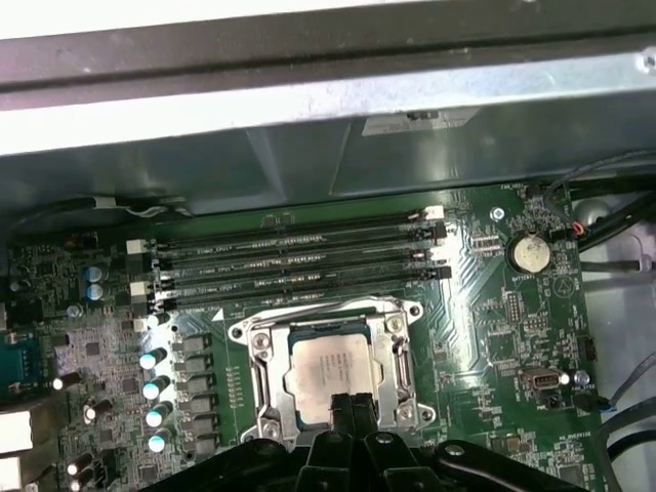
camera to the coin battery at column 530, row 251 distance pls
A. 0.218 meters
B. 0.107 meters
A
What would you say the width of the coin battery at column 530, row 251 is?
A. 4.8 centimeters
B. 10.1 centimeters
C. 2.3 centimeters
C
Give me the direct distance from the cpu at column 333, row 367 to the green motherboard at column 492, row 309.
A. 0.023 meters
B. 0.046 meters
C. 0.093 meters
C
